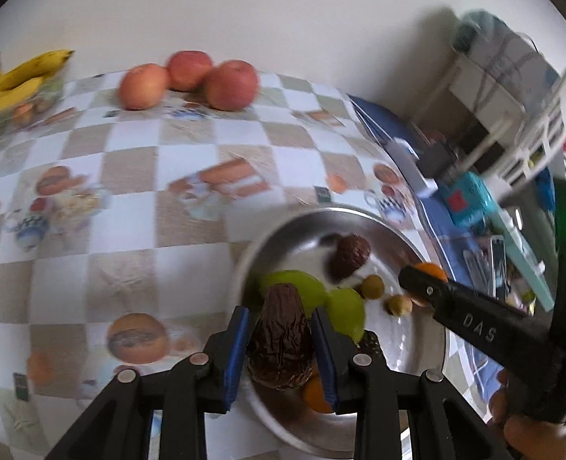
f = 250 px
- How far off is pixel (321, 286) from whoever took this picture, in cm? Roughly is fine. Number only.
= 19
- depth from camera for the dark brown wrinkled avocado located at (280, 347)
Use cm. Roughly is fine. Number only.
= 10
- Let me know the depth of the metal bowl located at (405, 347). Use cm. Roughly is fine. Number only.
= 22
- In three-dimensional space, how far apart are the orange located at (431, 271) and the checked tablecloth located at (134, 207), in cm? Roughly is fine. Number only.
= 26
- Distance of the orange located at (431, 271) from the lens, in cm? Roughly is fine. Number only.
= 16
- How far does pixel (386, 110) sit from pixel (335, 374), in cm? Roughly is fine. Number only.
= 66
